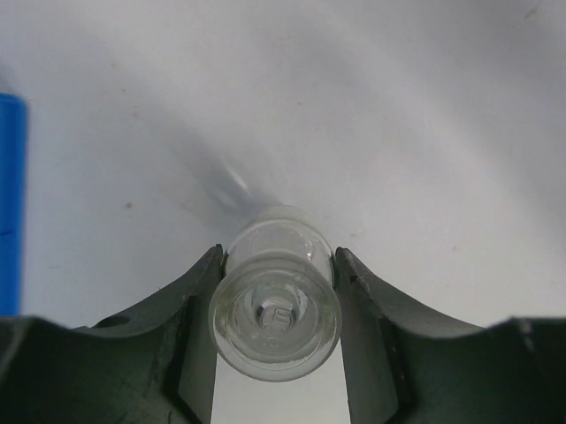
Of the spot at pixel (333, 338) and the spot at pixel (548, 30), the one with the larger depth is the spot at pixel (548, 30).
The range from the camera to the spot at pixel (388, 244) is 21.8 centimeters.
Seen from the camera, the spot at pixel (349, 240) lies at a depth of 21.8 centimeters.
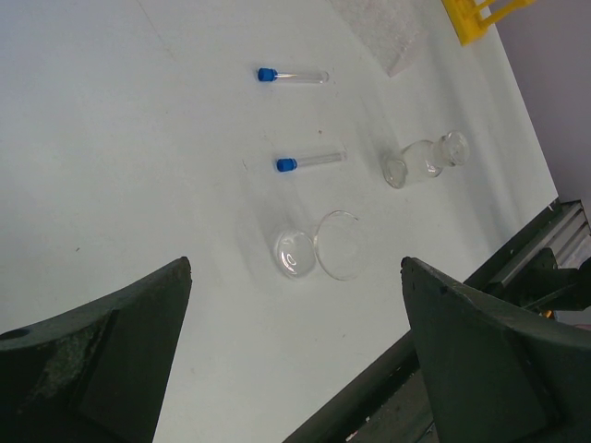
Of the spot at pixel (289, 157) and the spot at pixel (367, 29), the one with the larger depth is the spot at pixel (367, 29).
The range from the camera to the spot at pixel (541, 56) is 69.8 centimeters.
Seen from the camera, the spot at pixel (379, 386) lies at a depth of 38.7 centimeters.
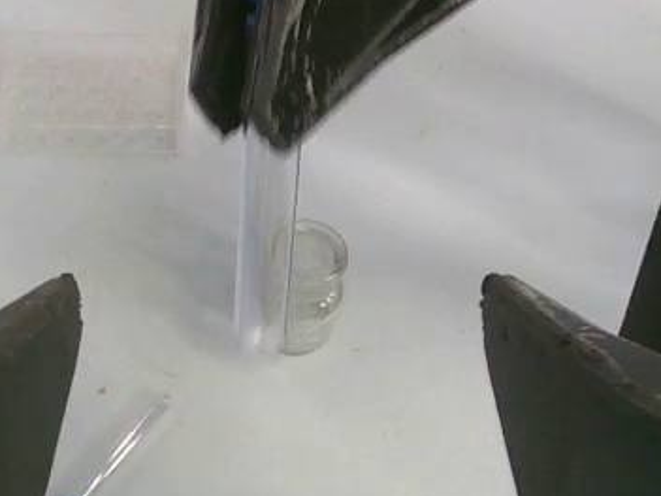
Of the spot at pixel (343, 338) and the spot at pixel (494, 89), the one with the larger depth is the spot at pixel (494, 89).
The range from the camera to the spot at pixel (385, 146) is 49.9 centimeters.
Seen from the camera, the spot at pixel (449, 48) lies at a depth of 54.5 centimeters.
